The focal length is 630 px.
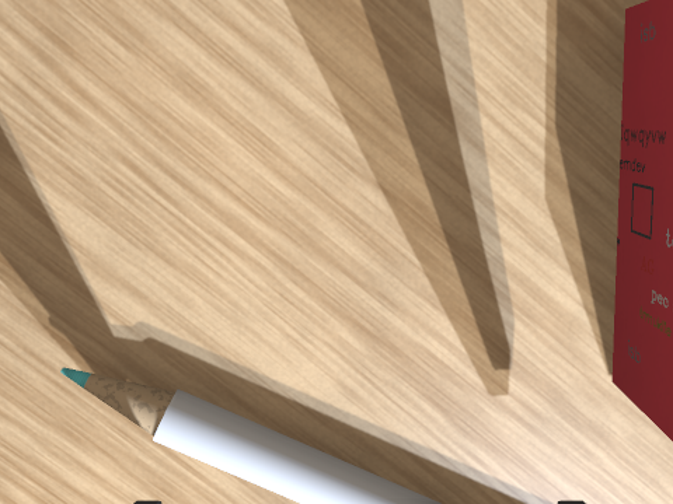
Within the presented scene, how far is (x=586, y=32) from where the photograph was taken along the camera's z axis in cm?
10.6

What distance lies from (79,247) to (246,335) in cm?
3.4

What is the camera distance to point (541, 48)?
0.107 meters

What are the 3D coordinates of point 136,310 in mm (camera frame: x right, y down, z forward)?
(-37, 11, 117)

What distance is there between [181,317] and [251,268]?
1.6cm

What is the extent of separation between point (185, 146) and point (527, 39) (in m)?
0.062

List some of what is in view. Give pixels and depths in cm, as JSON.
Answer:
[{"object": "pen", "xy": [243, 445], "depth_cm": 11.3}]

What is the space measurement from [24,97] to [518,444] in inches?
4.37

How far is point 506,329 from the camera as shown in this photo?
11.8 cm

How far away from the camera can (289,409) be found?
4.78 inches

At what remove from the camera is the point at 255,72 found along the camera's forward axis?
0.108m

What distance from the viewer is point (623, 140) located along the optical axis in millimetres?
108

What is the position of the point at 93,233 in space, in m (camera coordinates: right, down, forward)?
(-0.044, -0.003, 0.114)

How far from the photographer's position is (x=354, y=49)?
4.22 inches

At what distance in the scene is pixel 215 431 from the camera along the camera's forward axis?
0.370ft
